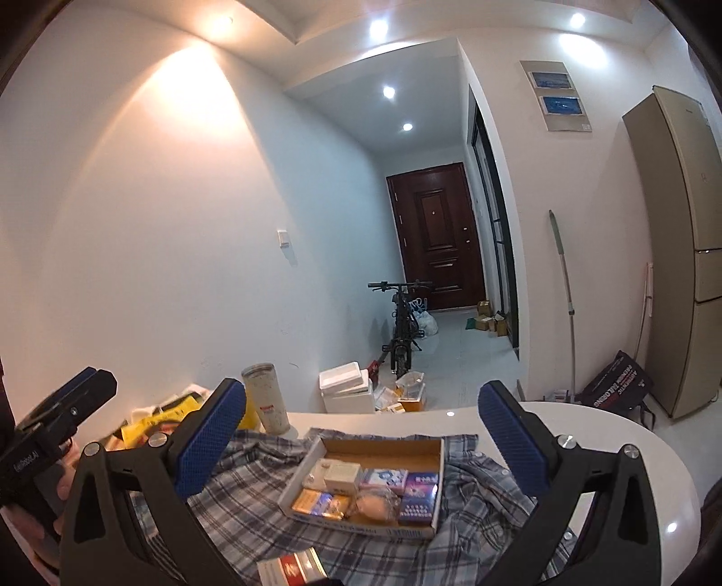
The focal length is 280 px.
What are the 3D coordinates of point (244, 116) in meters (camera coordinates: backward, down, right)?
(-1.164, -1.000, -0.625)

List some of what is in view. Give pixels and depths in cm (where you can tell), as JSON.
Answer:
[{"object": "bicycle", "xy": [402, 329]}, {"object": "plaid shirt", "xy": [253, 478], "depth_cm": 43.6}, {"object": "red-and-white packet", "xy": [291, 568]}, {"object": "shallow cardboard box", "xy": [384, 446], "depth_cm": 45.5}, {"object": "wrapped bun", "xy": [372, 503], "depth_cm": 31.9}, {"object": "white table", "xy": [665, 481]}]

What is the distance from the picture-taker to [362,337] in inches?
94.87

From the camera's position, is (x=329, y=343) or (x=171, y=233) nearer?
(x=171, y=233)

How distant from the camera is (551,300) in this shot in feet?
4.113

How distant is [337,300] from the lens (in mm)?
2046

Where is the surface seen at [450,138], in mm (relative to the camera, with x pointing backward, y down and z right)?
(-3140, -2209, 1227)

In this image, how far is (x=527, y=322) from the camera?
1.380 meters

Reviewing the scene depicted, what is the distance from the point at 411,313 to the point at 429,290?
1525 millimetres

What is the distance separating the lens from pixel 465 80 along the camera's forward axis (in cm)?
145.8

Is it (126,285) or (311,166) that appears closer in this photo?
(126,285)

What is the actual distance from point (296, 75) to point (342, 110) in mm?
765

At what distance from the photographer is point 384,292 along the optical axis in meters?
3.205

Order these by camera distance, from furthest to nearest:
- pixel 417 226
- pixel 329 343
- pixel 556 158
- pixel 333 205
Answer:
1. pixel 417 226
2. pixel 333 205
3. pixel 329 343
4. pixel 556 158

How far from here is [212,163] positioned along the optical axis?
39.05 inches

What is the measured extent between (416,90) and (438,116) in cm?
73.0

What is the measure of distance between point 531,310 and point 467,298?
2.774m

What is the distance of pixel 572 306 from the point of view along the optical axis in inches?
46.10
